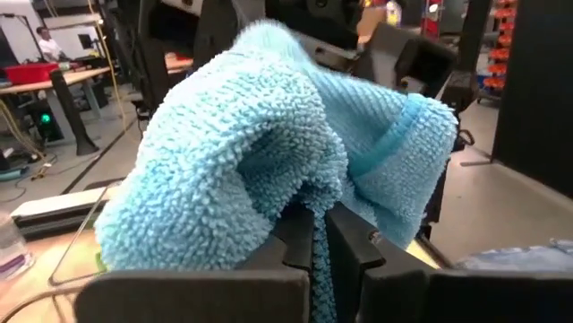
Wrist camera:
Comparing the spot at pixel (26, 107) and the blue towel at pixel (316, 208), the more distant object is the spot at pixel (26, 107).
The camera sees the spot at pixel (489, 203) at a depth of one hundred seventy-five centimetres.
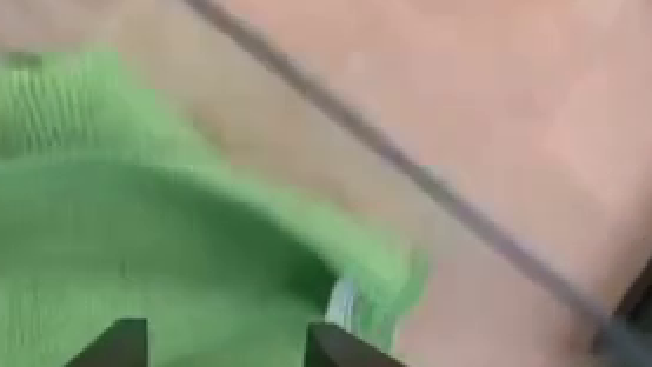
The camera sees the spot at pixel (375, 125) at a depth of twenty-six centimetres.
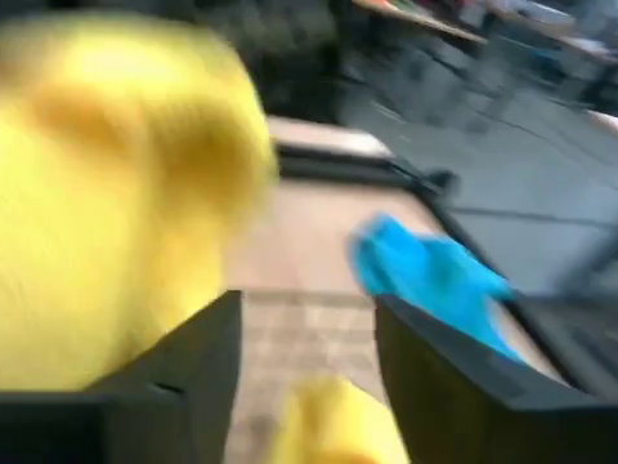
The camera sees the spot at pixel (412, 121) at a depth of three hundred fifty-four centimetres.
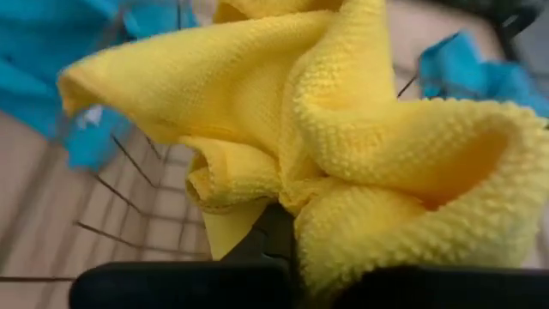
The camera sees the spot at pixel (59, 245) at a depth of twenty centimetres.
